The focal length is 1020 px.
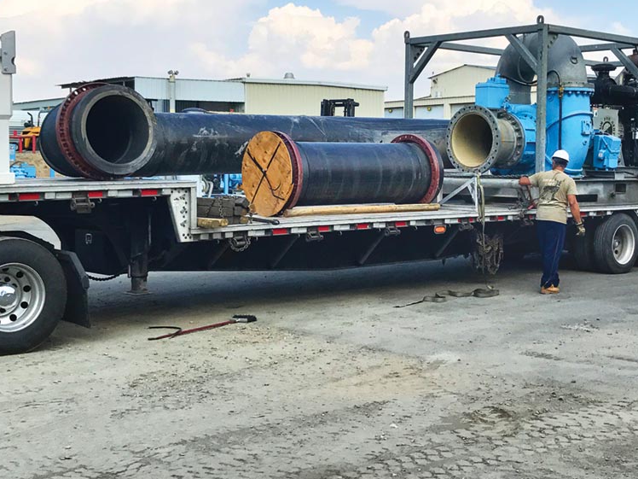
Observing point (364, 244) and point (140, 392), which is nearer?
point (140, 392)

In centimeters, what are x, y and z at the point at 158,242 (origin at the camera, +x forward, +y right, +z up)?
(1034, -161, -3)

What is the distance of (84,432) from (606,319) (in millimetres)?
5921

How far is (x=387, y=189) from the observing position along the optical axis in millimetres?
12150

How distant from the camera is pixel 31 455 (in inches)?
236

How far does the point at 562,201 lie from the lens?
12.5 m

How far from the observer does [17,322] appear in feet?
29.2

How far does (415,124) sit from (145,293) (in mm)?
6020

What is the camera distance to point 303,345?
30.2 feet

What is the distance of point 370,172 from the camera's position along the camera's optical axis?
11835mm

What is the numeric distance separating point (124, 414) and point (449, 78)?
194ft

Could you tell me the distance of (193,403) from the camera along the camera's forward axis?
7142 mm

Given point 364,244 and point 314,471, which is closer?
point 314,471

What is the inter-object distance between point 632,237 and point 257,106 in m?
31.5

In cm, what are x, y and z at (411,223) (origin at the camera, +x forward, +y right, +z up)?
(1166, 106, 19)

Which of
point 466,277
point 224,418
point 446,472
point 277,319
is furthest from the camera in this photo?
point 466,277

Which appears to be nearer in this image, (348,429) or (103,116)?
(348,429)

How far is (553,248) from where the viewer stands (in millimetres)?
12393

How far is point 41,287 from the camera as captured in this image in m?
8.98

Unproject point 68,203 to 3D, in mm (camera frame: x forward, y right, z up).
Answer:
(9650, -2331, 337)

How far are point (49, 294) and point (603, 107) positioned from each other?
936 cm

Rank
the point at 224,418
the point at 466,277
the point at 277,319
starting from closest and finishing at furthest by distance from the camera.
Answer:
1. the point at 224,418
2. the point at 277,319
3. the point at 466,277

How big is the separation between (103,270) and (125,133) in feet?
5.22
